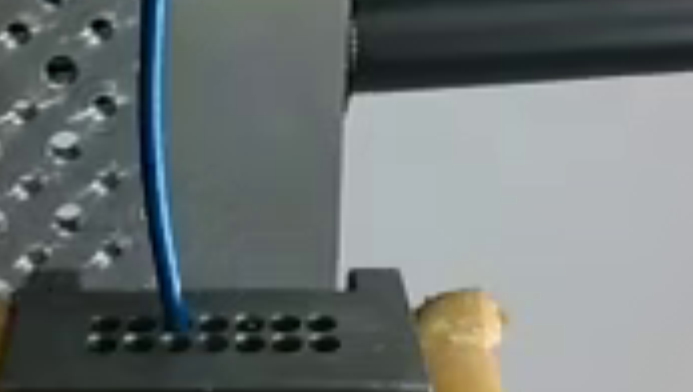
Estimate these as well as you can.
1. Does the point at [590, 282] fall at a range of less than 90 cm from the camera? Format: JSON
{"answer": true}
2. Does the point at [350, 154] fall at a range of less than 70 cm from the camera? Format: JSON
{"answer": true}
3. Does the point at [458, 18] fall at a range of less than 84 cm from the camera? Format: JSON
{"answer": true}
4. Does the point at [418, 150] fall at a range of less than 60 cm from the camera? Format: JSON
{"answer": true}
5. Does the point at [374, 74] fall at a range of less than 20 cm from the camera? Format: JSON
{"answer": false}
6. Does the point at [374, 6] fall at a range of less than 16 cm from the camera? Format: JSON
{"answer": false}
